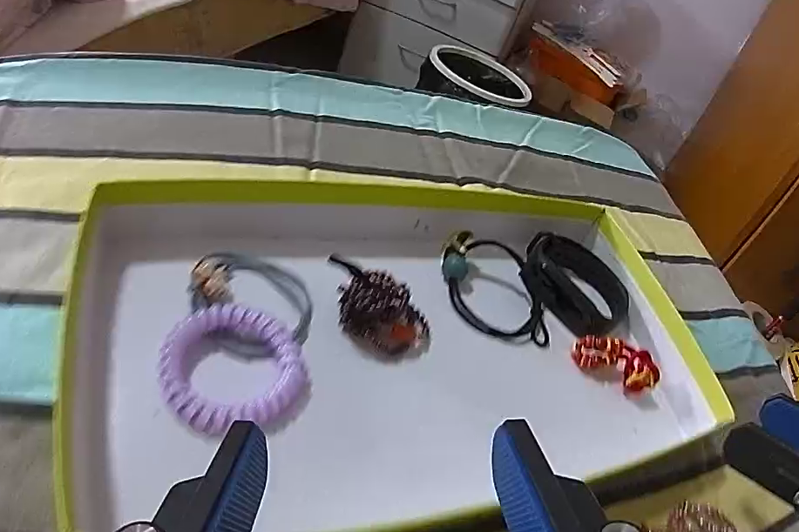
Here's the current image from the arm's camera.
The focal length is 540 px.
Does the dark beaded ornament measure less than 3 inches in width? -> Yes
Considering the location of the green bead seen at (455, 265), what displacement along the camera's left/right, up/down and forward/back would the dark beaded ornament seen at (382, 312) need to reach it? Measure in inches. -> Right by 1.4 inches, up by 0.8 inches, forward by 1.7 inches
